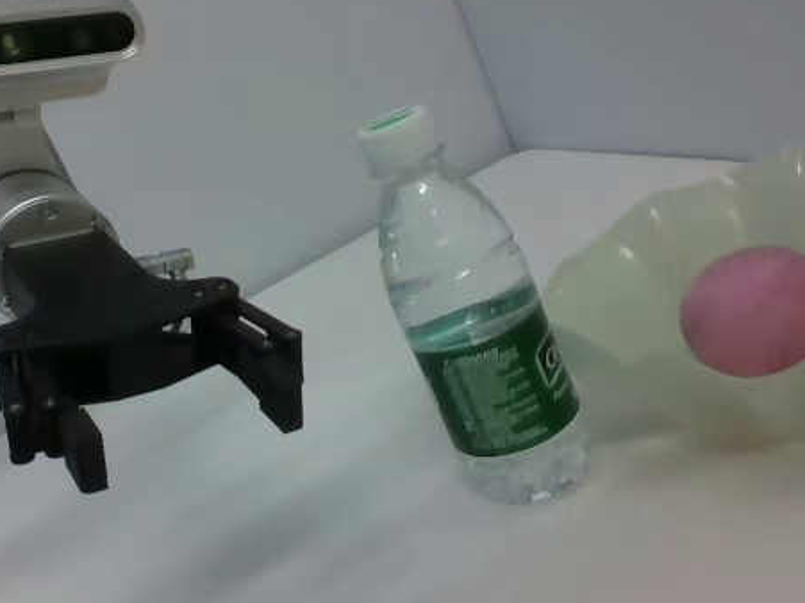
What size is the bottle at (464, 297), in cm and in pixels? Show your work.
Real span ≈ 17.9 cm
Opposite edges: (387, 116), (549, 496)
Span in pixels = √((549 − 387)² + (496 − 116)²) = 413 px
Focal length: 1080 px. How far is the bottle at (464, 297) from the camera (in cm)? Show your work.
Depth = focal length × real span ÷ span in pixels = 1080 × 17.9 ÷ 413 = 46.8 cm
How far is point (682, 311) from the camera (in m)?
0.482
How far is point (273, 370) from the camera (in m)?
0.393
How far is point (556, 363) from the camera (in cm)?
46.2
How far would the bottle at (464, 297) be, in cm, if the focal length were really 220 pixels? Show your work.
Depth = focal length × real span ÷ span in pixels = 220 × 17.9 ÷ 413 = 9.5 cm
